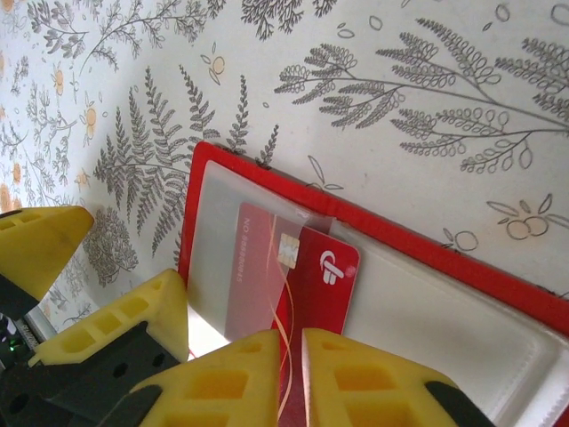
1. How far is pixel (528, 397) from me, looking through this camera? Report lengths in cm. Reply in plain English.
Relative to the camera, pixel (528, 397) sits at a depth of 8.5 cm.
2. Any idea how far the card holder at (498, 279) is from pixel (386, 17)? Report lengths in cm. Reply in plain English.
In the real scene, the card holder at (498, 279) and pixel (386, 17) are separated by 8.2 cm, point to point.
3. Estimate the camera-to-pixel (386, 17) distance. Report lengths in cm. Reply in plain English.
From the lens, pixel (386, 17) is about 10.5 cm away.
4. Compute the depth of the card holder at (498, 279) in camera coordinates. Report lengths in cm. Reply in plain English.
The camera sees the card holder at (498, 279) at a depth of 8.9 cm.
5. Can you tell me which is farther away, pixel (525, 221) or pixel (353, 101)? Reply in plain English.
Of pixel (525, 221) and pixel (353, 101), the one farther from the camera is pixel (353, 101).
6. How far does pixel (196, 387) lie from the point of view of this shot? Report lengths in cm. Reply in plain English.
Pixel (196, 387) is at a depth of 6.8 cm.
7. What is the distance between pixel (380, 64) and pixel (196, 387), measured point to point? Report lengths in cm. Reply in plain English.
Straight-line distance, pixel (380, 64) to pixel (196, 387): 10.1 cm.
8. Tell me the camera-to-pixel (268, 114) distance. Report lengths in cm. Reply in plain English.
Pixel (268, 114) appears at a camera distance of 13.6 cm.
